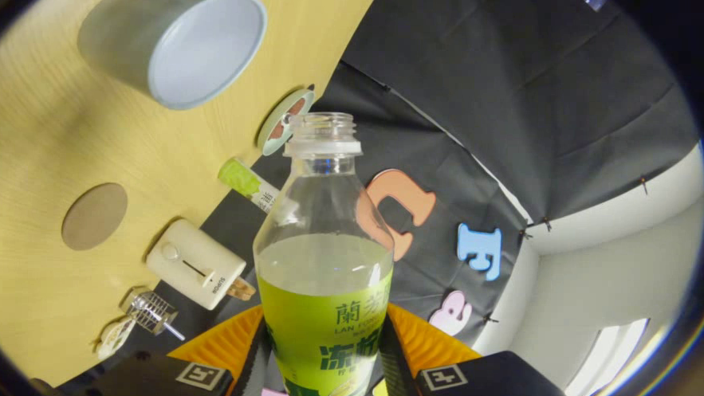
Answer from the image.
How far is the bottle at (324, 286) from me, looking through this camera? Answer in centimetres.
8.3cm

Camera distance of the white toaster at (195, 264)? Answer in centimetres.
39.3cm

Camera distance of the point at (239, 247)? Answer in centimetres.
67.5cm

